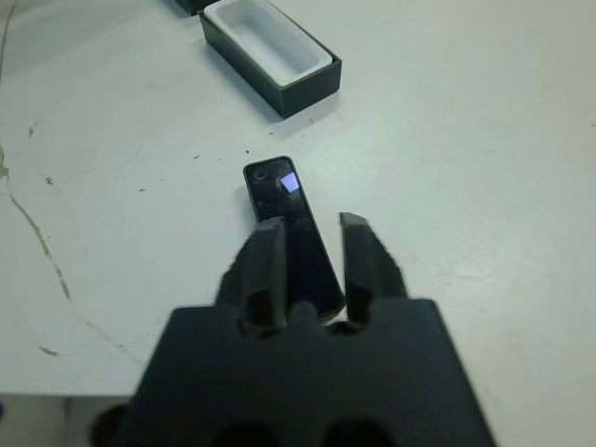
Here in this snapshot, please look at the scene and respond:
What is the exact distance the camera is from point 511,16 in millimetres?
245

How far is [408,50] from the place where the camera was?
229 millimetres

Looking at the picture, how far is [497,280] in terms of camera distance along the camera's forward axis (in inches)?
5.79

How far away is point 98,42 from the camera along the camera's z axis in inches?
9.77

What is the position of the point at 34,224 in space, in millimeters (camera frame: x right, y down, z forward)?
(-147, 0, 175)

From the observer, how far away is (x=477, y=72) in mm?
216

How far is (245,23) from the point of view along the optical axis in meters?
0.241

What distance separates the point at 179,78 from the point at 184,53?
2.9 centimetres

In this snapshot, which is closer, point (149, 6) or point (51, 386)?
point (51, 386)

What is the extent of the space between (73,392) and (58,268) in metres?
0.064

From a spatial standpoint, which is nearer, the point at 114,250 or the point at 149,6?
the point at 114,250

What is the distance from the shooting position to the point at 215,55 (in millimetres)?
235

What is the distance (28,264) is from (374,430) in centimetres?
19.5

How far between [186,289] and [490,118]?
0.211 m

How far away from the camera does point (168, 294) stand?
154 millimetres

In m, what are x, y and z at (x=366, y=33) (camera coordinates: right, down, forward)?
(0.054, -0.148, 0.241)

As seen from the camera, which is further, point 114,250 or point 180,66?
point 180,66
